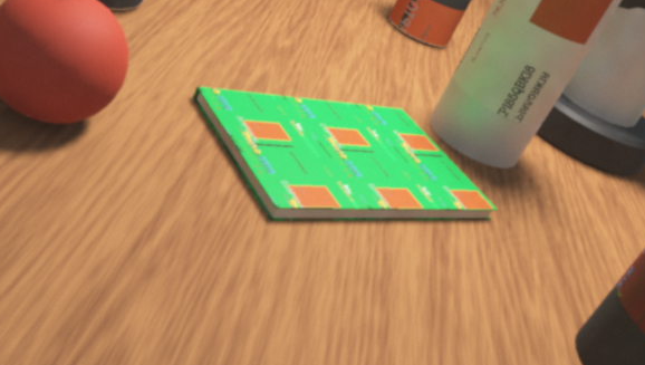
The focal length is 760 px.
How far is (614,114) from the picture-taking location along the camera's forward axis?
2.151 ft

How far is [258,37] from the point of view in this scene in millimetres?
594

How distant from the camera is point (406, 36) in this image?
2.452ft

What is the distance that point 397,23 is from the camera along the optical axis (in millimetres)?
748

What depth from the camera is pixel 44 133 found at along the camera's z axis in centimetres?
37.6

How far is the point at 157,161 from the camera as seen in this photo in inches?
15.64

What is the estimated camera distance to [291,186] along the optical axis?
413mm

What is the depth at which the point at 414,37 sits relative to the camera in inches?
29.22

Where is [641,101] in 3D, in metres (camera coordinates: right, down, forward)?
(0.270, -0.069, 0.653)

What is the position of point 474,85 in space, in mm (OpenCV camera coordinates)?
(110, -70, 551)

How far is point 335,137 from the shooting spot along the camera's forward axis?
0.483m
